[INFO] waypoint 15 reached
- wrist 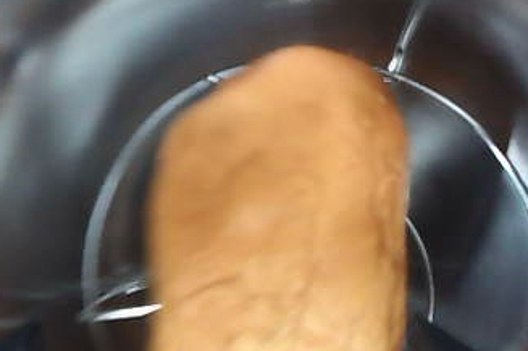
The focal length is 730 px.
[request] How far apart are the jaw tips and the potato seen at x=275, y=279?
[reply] I'd put it at 0.016 m.
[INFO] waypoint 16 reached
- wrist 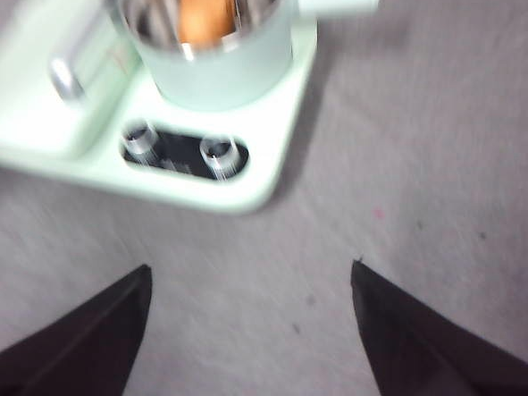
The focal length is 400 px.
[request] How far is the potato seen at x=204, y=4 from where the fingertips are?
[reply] Approximately 0.306 m.
